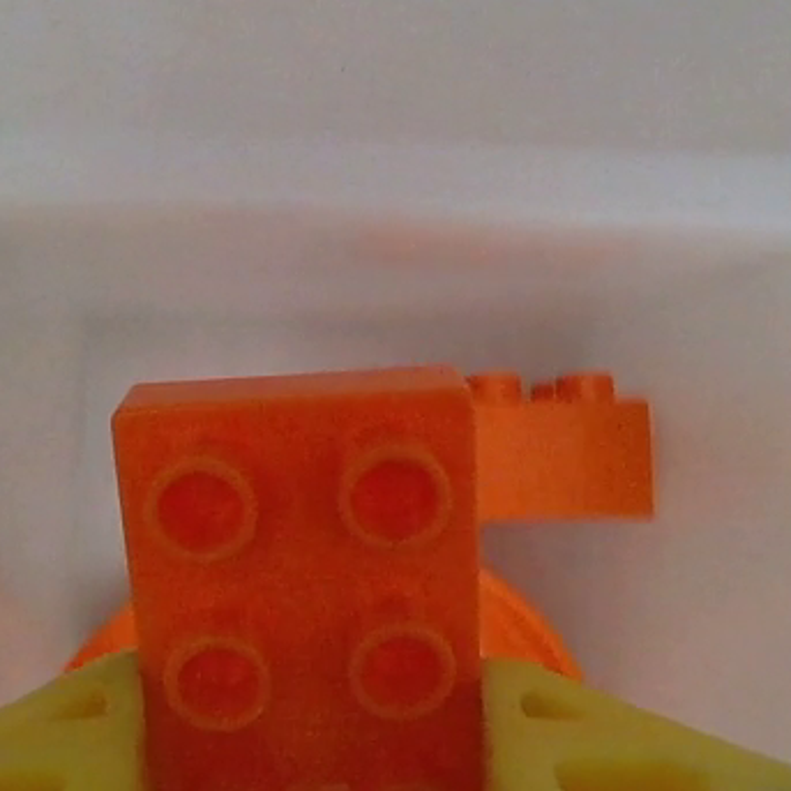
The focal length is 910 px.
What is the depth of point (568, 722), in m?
0.076
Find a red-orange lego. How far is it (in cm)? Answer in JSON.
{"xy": [300, 524], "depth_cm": 7.9}
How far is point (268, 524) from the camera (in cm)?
7.9
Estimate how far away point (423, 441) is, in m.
0.078
